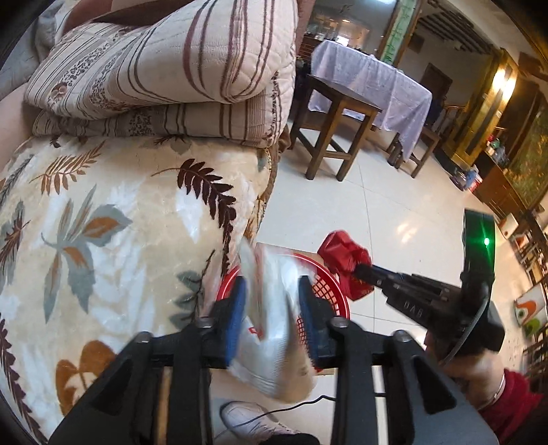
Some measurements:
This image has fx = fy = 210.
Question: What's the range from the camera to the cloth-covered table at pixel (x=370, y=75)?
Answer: About 110.7cm.

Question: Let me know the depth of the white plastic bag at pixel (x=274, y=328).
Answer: It's roughly 10.3cm from the lens.

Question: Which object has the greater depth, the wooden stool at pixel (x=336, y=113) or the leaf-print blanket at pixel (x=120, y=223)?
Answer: Looks like the wooden stool.

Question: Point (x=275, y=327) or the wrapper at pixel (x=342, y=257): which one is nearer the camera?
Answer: It's point (x=275, y=327).

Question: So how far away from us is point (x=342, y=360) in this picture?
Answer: The depth is 5.8cm.

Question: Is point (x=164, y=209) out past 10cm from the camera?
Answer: Yes.

